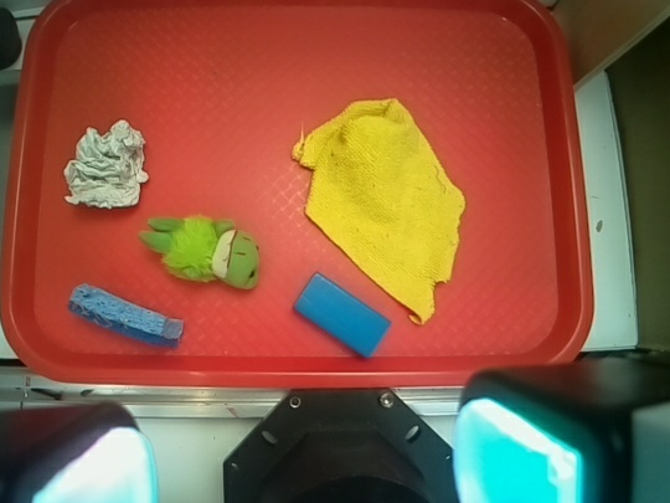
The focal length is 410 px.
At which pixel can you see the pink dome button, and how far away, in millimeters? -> Not in frame
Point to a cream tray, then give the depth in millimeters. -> Cream tray not found
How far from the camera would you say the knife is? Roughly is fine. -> No knife in this image
does the spot at pixel (135, 137) sit further than 520mm away from the lens -> No
Camera-to-white paper range? Roughly is fine. -> Around 270mm
